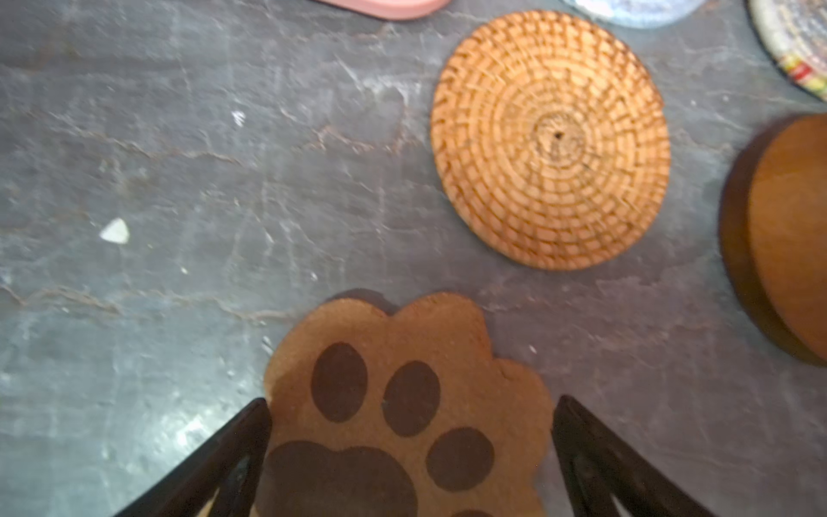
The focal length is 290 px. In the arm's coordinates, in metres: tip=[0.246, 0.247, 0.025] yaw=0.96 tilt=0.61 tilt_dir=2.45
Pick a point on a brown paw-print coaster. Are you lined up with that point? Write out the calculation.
Brown paw-print coaster: at (447, 341)
Where the gripper would land if lowered vertically: (403, 404)
Error right in the picture ≈ 0.016 m
Error up in the picture ≈ 0.021 m
Picture right, in the arm's axes = (cos(yaw), sin(yaw)) = (cos(0.96), sin(0.96)) = (0.574, 0.819)
Picture up, in the arm's axes = (-sin(yaw), cos(yaw)) = (-0.819, 0.574)
Move = error right × picture right + error up × picture up = 0.016 × (0.574, 0.819) + 0.021 × (-0.819, 0.574) = (-0.008, 0.025) m
New position = tip + move = (0.246, 0.247) + (-0.008, 0.025) = (0.238, 0.272) m
Distance to move = √((-0.008)² + 0.025²) = 0.026 m
Lined up (within 0.02 m)? 0.026 ≥ 0.02, so no
